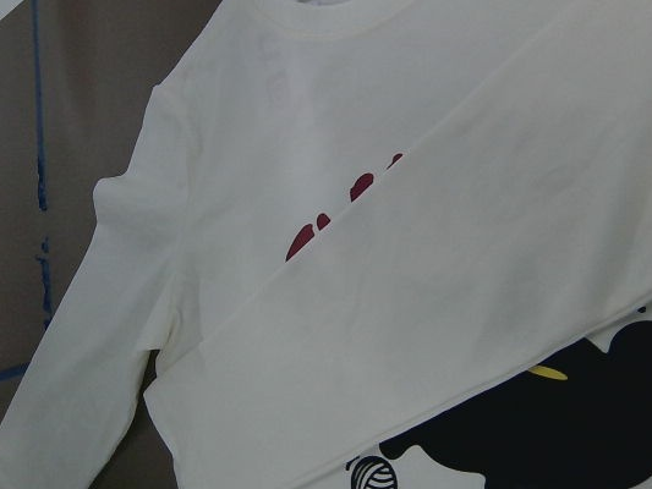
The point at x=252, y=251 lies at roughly 40.2 centimetres from the camera.
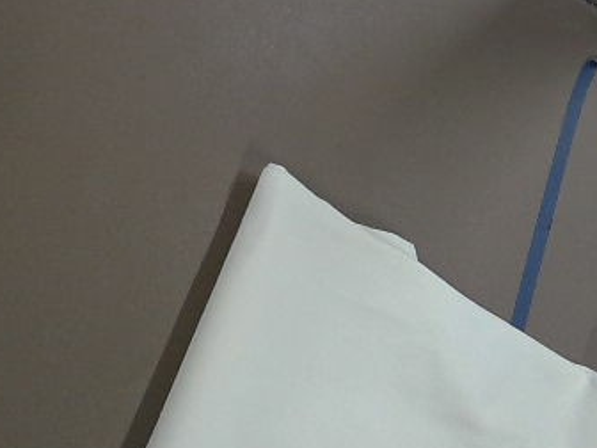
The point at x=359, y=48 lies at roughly 38.0 centimetres from the camera.
